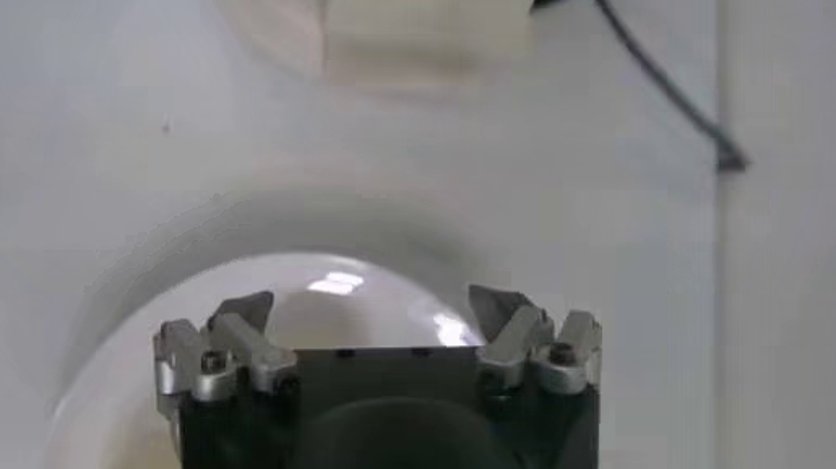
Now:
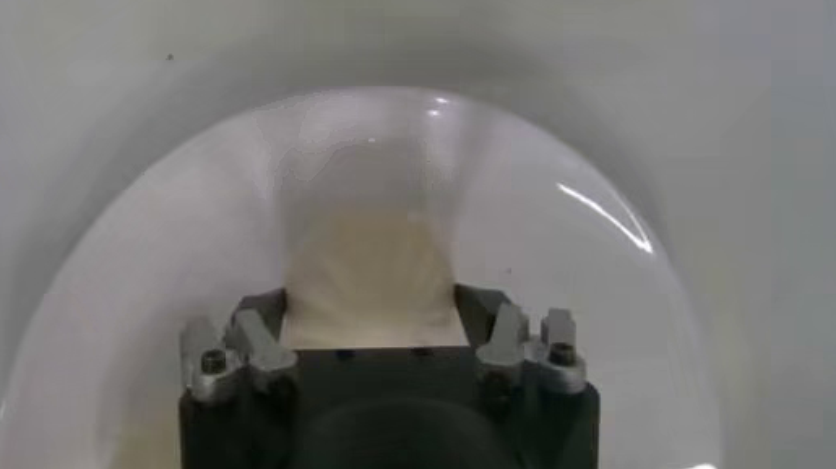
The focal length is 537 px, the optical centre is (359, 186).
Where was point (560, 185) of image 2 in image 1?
hidden
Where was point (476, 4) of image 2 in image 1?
[422, 220]
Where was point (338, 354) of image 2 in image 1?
on the gripper
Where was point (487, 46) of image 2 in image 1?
[421, 250]
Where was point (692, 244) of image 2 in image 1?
hidden
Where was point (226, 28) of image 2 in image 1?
[252, 196]
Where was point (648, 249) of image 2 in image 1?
hidden
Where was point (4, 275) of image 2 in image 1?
[64, 321]
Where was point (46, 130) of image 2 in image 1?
[119, 234]
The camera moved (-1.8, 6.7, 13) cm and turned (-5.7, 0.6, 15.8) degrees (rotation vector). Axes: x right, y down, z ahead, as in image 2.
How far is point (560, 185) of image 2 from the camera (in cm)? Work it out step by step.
Match in image 1: hidden, so can't triangulate
Estimated depth ≈ 25.3 cm
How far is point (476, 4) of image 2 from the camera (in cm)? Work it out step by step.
Match in image 1: (422, 220)
Lens distortion: small
Without the rotation = (422, 220) rotated by (5.7, -0.6, -15.8) degrees = (416, 150)
Disparity in y = 150 - 4 = 146 px
Pixels from centre = 150 - 186 = -36 px
Depth = (focal length × move down - pixels from centre × move ahead) / disparity = (537 × 6.7 - (-36) × 13) / 146 = (3597.9 - (-468)) / 146 = 4065.9 / 146 = 27.8 cm
